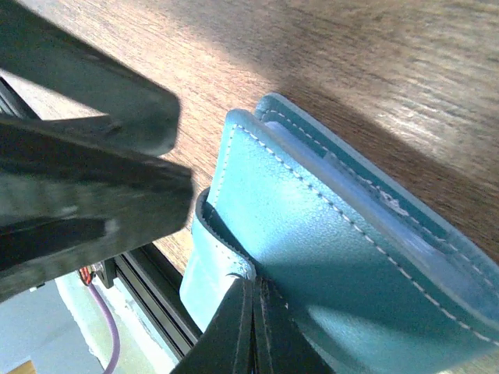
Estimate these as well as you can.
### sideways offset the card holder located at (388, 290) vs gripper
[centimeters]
From here, 2.8 centimeters to the right.

